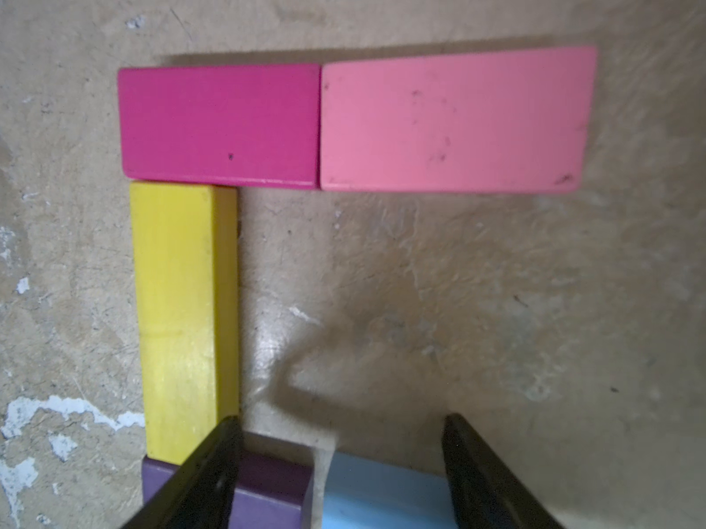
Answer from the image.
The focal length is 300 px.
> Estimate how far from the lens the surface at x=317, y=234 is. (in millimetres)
95
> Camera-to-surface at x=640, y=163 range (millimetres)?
80
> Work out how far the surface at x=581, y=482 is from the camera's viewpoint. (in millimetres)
96
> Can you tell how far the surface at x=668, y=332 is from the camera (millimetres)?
86
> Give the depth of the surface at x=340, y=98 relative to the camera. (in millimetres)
73
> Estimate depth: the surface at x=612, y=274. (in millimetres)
85
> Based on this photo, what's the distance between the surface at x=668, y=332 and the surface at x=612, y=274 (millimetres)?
21
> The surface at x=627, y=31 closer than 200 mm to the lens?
yes
